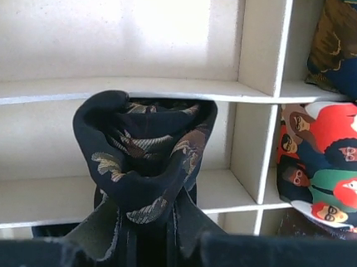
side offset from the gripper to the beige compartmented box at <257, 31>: 5.5 centimeters to the right.
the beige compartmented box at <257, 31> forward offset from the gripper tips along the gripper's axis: 6.8 centimeters.
